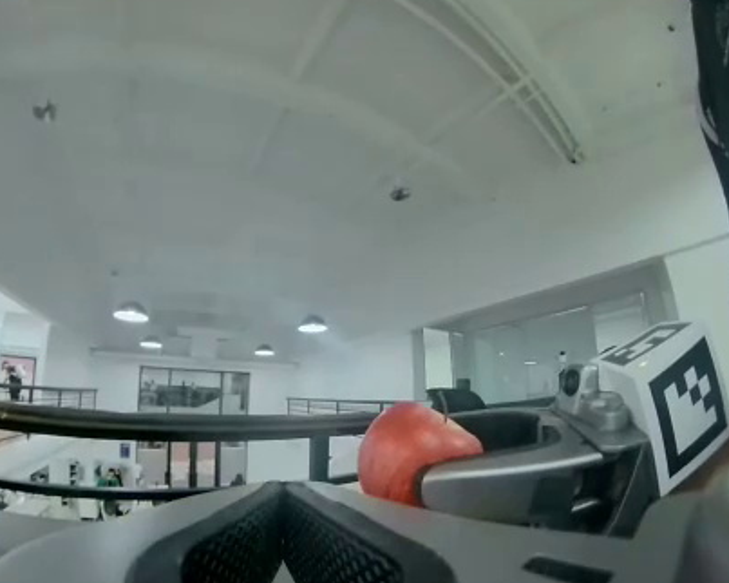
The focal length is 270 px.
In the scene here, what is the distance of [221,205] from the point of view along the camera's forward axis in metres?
3.318

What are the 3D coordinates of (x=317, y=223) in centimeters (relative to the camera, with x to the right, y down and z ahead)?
(-66.2, -101.7, 405.7)

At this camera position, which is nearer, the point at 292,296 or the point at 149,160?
the point at 149,160

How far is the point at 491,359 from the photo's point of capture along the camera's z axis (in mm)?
5662

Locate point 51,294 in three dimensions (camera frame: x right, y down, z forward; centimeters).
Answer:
(-469.2, -24.6, 247.9)

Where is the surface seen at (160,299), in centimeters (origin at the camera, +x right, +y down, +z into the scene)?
(-380.2, 1.0, 422.6)

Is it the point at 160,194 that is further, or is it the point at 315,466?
the point at 160,194

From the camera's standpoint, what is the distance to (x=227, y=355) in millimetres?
5120

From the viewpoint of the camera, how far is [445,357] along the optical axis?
561.9 cm

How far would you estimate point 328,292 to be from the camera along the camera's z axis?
5.643 meters

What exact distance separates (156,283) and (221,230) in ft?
5.742

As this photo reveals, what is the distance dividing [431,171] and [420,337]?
284.5cm

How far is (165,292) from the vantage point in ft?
13.735

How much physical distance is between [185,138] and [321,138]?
55.77 inches

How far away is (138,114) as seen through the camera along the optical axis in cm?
190.6

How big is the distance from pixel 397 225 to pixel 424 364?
2435 millimetres

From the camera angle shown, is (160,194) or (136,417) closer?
(136,417)

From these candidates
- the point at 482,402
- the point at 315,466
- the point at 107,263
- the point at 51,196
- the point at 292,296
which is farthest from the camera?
the point at 292,296

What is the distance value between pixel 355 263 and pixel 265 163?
252.2 centimetres

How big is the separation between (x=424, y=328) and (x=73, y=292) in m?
6.576

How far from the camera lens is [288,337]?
5744 mm

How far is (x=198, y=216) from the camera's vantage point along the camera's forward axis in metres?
3.355

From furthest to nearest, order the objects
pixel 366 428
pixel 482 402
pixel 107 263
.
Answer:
pixel 107 263
pixel 482 402
pixel 366 428
